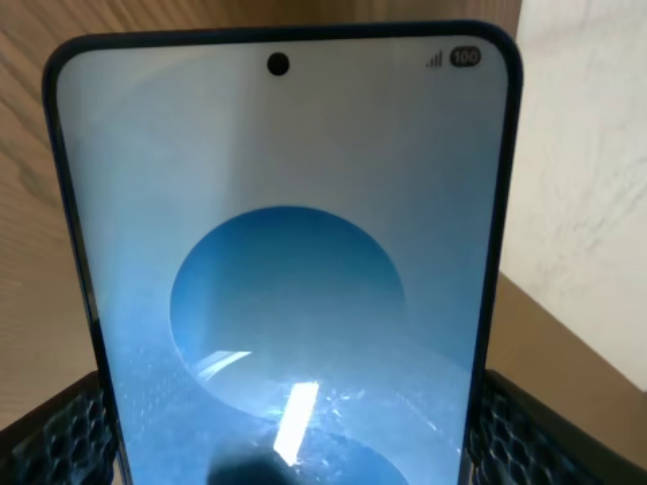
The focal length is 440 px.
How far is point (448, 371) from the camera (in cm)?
8.3
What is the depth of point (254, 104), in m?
0.07
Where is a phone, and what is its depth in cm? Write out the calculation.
Position in the image: (285, 155)
Edge pixels: (76, 263), (499, 251)
Span in the image = sqrt((499 - 76)^2 + (263 - 251)^2) = 423 px
True span ≈ 7.5 cm
Distance from the camera = focal length * true span / span in the image = 440 * 7.5 / 423 = 7.8 cm
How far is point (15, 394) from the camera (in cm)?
32.2
